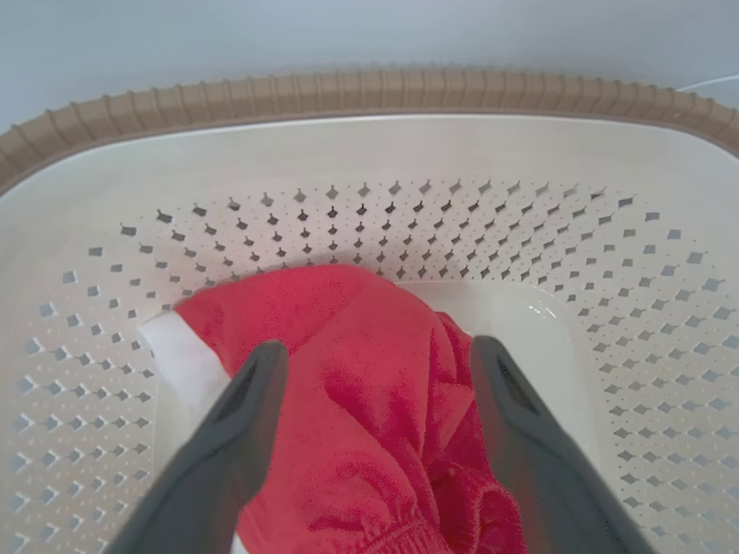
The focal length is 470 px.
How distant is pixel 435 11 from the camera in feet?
0.522

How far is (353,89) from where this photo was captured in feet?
0.585

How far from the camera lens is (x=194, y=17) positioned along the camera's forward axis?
6.05 inches

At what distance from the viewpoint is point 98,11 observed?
148 millimetres

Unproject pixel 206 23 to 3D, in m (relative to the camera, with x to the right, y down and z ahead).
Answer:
(-0.052, -0.081, 0.157)

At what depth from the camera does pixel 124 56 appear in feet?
0.545

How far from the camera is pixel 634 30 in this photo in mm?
174

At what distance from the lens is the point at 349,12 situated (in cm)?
15.7

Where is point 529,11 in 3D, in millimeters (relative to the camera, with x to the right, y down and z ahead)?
(54, -90, 162)

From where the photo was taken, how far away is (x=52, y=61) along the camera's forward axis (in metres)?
0.165

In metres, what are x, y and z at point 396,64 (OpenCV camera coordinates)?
(0.010, -0.079, 0.180)

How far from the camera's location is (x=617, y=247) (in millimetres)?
199
